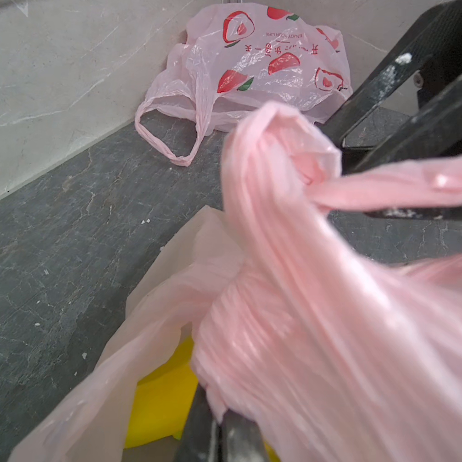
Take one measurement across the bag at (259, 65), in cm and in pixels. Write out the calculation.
Real size: about 38.6 cm
Endpoints: (141, 104), (343, 39)
Size in the image = sqrt((343 - 141)^2 + (104 - 39)^2) = 212 px
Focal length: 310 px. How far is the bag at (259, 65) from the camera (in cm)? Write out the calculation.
Depth = focal length * real size / size in the image = 310 * 38.6 / 212 = 56.4 cm
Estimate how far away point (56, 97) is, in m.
0.508
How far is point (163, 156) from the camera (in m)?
0.520
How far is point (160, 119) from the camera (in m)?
0.598
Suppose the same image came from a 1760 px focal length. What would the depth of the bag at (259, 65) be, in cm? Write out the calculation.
Depth = focal length * real size / size in the image = 1760 * 38.6 / 212 = 320.5 cm
